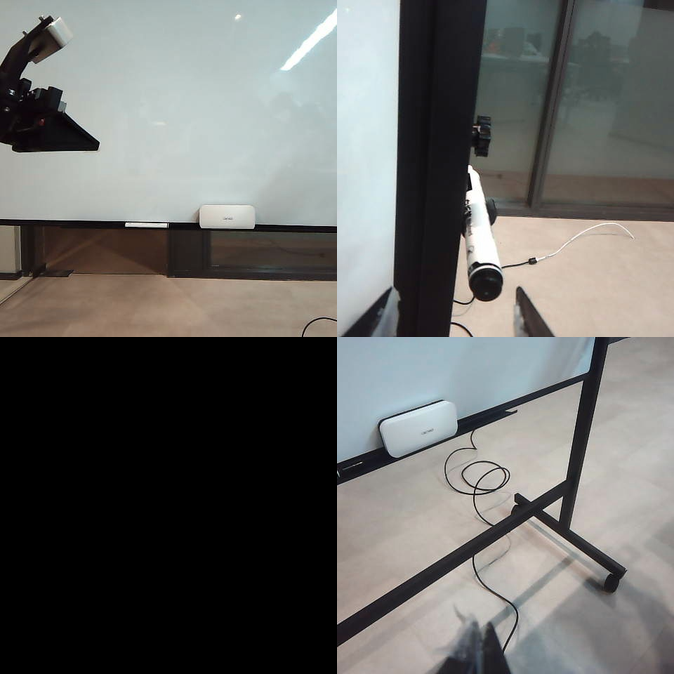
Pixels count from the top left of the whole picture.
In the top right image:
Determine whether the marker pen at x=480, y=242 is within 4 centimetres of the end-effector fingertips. no
